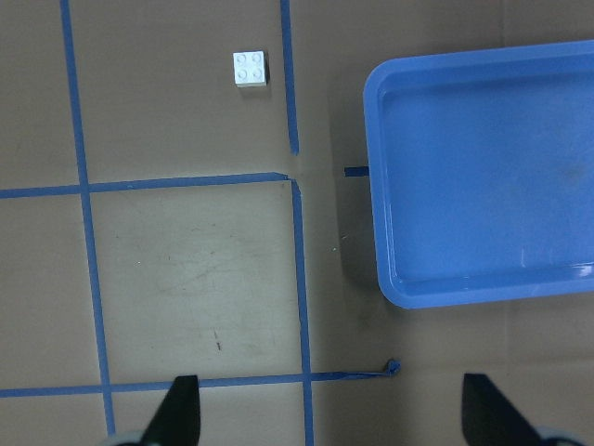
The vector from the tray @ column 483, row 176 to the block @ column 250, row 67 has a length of 11.3 in.
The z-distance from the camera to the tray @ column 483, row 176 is 19.3 in.
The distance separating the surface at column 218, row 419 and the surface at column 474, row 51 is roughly 20.0 in.
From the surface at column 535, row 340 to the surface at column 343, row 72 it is 15.2 in.
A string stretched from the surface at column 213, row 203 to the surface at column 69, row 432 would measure 13.2 in.
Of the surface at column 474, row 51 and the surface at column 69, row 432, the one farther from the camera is the surface at column 69, row 432.
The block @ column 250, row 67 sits 18.1 in from the camera.
